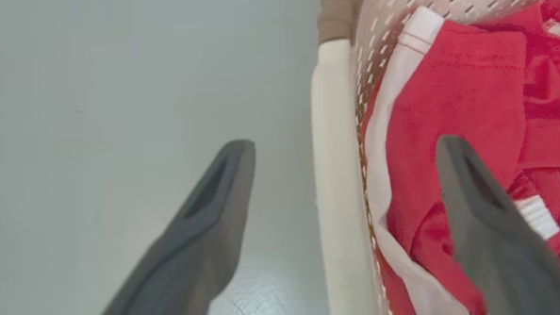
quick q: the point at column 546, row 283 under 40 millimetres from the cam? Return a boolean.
false

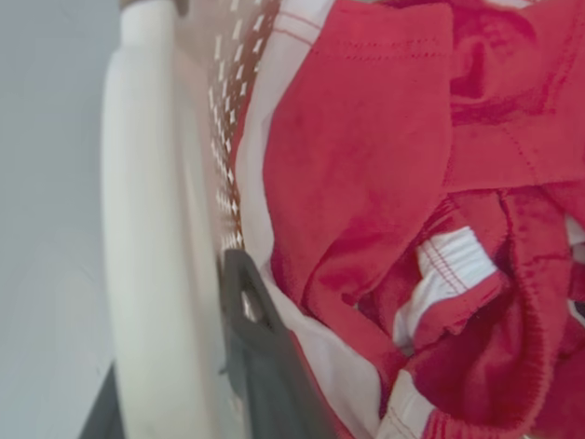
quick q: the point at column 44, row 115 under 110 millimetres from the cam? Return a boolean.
false

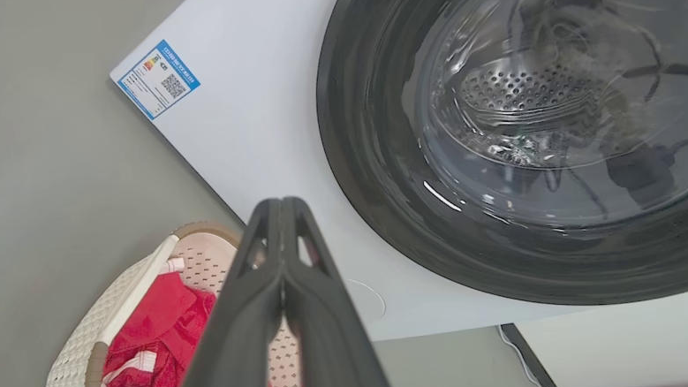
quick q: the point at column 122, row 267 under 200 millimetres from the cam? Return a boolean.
false

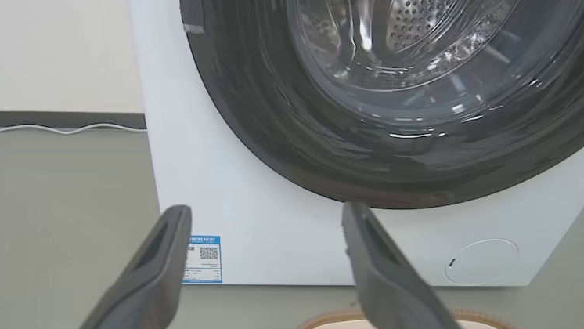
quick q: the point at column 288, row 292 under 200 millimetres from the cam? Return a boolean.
false

